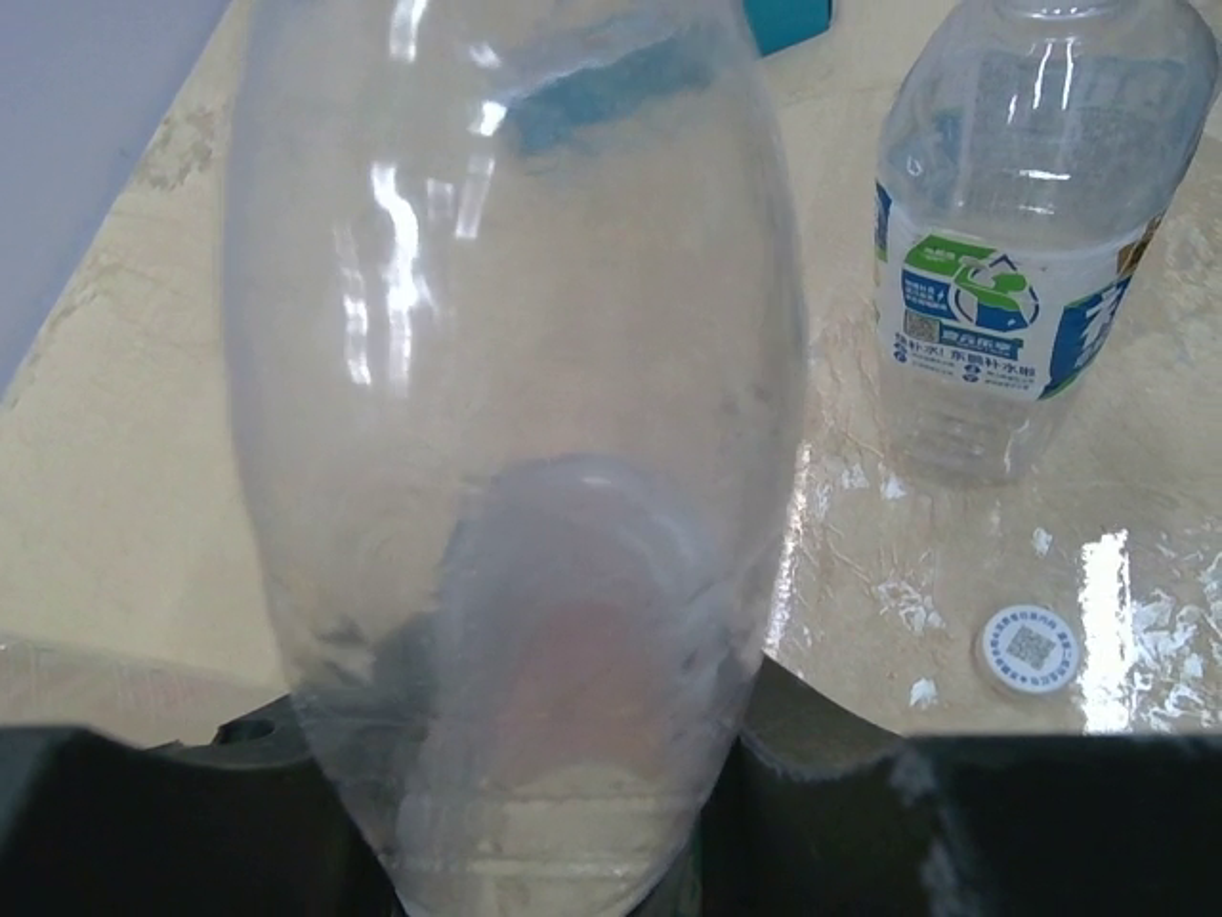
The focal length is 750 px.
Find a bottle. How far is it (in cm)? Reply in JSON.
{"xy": [1045, 123], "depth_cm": 15.2}
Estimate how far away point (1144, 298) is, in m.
0.29
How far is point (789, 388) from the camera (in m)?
0.34
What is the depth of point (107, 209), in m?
0.57
